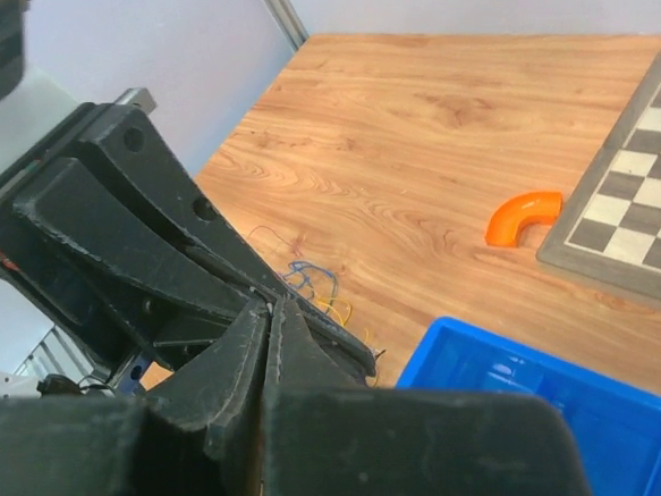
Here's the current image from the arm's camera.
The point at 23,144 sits 5.6 inches from the camera.
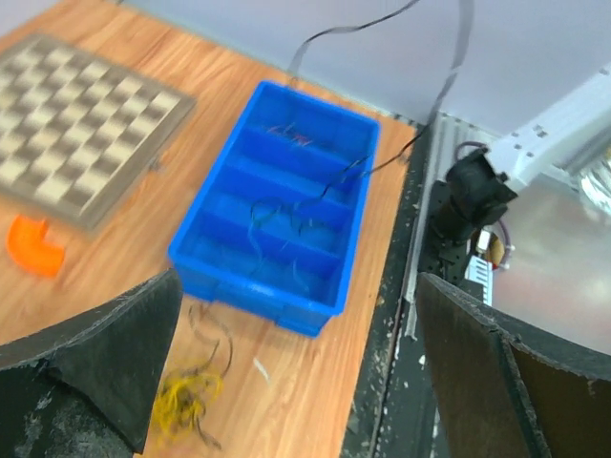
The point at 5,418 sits 2.3 inches from the camera.
